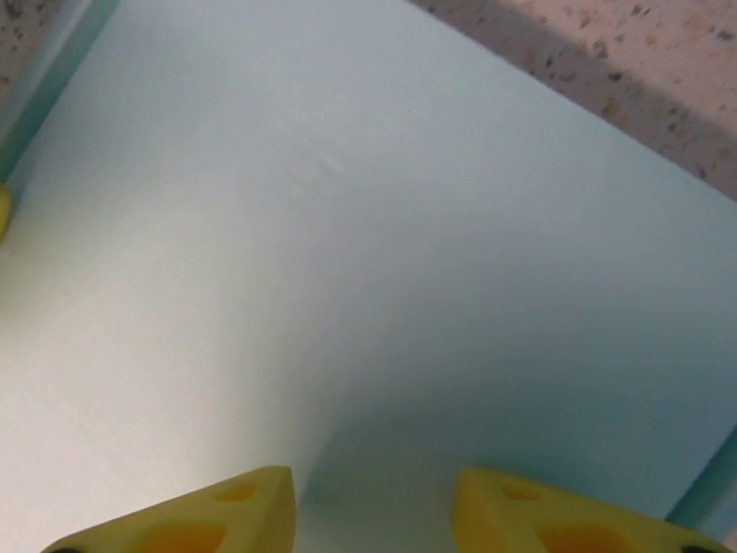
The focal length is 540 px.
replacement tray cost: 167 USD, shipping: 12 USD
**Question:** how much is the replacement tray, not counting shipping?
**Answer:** The replacement tray costs 167 USD.

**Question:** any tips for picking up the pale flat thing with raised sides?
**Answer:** Grip it by one of its raised sides and keep it level, since the flat middle gives the fingers nothing to grab.

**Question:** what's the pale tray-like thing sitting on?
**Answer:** a speckled, stone-like surface

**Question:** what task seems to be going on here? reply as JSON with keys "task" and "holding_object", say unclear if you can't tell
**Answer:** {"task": "unclear, gripper is over a pale flat surface with raised sides", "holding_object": false}

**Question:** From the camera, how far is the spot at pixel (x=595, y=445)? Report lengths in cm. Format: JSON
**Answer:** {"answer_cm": 9.1}

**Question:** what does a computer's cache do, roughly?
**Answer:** It keeps recently or often used data somewhere quick to reach so it doesn't have to be fetched from slower storage each time.

